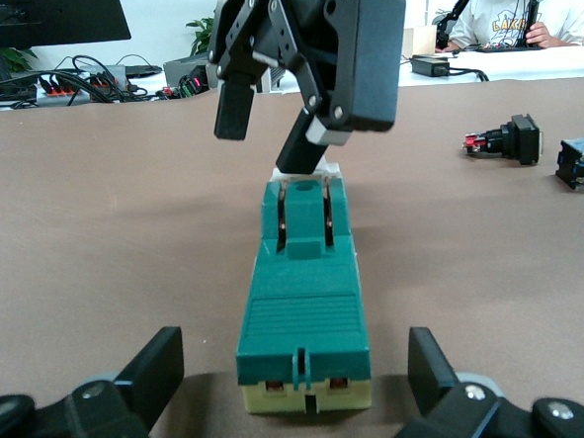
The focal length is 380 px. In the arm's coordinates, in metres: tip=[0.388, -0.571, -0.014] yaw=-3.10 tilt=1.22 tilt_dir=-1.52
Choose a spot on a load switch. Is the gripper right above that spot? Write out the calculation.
Load switch: at (307, 309)
Where the gripper would land: (295, 349)
Offset right in the image ≈ 0.007 m
Offset up in the image ≈ -0.014 m (measured in the arm's xy plane; from this camera angle, the point appears above the landing spot)
Image right, in the arm's axes = (cos(yaw), sin(yaw)) = (cos(-3.10), sin(-3.10)) = (-0.999, -0.042)
Image up, in the arm's axes = (-sin(yaw), cos(yaw)) = (0.042, -0.999)
Move = offset right * image right + offset up * image up = 0.007 * (-0.999, -0.042) + (-0.014) * (0.042, -0.999) = (-0.008, 0.014) m
Goal = tip + move = (0.388, -0.571) + (-0.008, 0.014) = (0.380, -0.557) m
Length of the move = sqrt((-0.008)^2 + 0.014^2) = 0.016 m
Lined up (within 0.02 m)? 0.016 < 0.02, so yes
